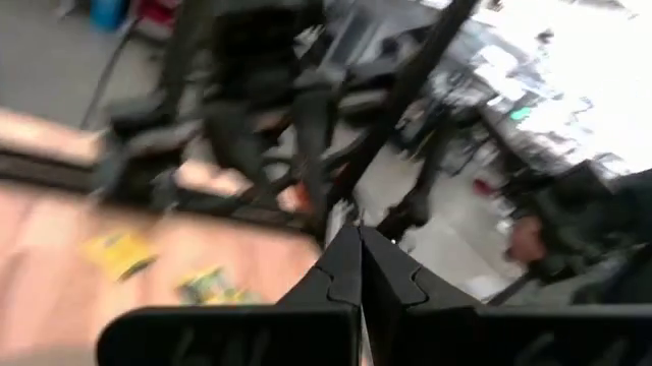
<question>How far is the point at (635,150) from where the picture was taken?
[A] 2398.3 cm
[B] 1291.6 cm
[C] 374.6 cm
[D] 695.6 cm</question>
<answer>C</answer>
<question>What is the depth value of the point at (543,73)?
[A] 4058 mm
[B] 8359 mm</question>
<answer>A</answer>
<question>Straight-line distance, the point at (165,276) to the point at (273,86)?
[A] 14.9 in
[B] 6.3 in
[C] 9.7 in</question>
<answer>A</answer>
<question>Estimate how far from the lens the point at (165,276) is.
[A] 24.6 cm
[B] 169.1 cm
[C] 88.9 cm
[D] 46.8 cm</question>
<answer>D</answer>
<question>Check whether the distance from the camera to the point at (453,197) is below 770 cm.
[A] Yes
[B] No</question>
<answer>A</answer>
